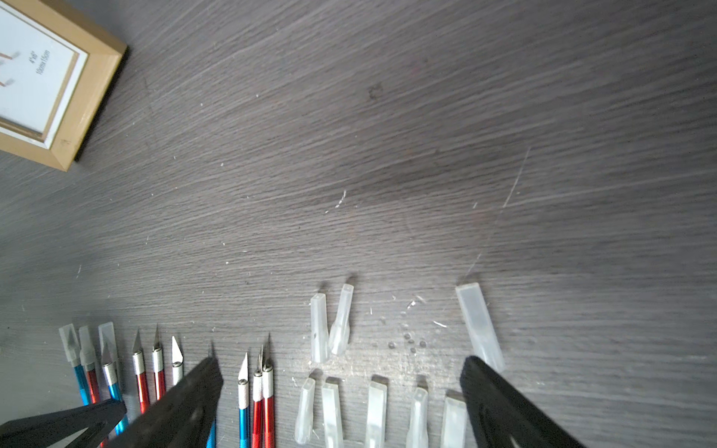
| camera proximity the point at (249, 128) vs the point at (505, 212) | point at (505, 212) |
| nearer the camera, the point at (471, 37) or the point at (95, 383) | point at (471, 37) |
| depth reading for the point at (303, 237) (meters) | 0.175 |
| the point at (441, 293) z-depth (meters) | 0.143 |
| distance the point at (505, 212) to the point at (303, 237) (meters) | 0.121 |
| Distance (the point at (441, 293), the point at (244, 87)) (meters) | 0.186 |
